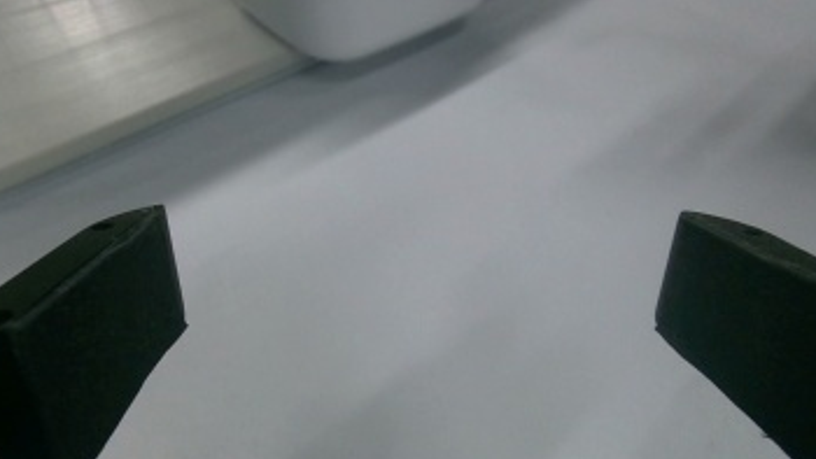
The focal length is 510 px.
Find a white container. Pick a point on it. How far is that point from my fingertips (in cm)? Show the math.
Where the fingertips would meet: pixel (430, 249), depth ≈ 11.2 cm
White container: pixel (346, 8), depth ≈ 21.4 cm
Forward = object depth - fingertip depth = 21.4 - 11.2 = 10.2 cm
Right of the fingertips ≈ -2.6 cm
Down from the fingertips ≈ -10.0 cm
Distance = √(forward² + right² + down²) = √(10.2² + (-2.6)² + (-10.0)²) = 14.5 cm
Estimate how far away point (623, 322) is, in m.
0.17
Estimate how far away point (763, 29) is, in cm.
30.6
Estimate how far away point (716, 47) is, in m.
0.29
